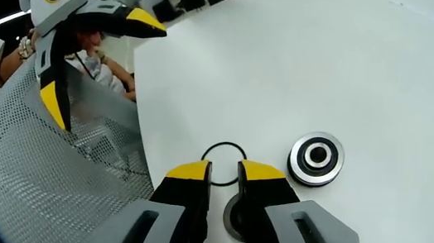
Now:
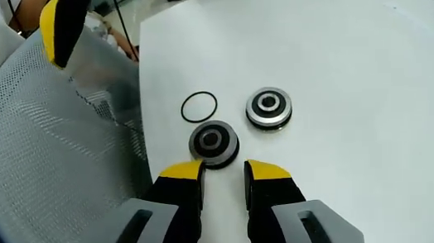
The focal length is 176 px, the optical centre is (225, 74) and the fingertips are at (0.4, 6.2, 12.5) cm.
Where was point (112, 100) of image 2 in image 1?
[112, 135]
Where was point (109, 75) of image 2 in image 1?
[106, 113]
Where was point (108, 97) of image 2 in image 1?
[108, 132]
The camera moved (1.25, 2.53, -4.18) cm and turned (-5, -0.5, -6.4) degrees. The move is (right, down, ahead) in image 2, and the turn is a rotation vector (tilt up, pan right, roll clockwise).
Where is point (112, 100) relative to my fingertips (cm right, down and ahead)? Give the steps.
Match in image 1: (112, 135)
Lens distortion: too large to triangulate
Depth: about 21.0 cm
Right of the camera: about -16.0 cm
Down from the camera: about 3.6 cm
Offset = (right, down, depth) - fingertips = (-16.0, 3.6, 21.0) - (0.4, 6.2, 12.5) = (-16.4, -2.6, 8.5) cm
Between the fingers? no
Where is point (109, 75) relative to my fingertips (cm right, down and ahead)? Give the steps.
Match in image 1: (106, 113)
Lens distortion: too large to triangulate
Depth: about 23.4 cm
Right of the camera: about -18.2 cm
Down from the camera: about 0.1 cm
Offset = (right, down, depth) - fingertips = (-18.2, 0.1, 23.4) - (0.4, 6.2, 12.5) = (-18.6, -6.1, 10.9) cm
Between the fingers? no
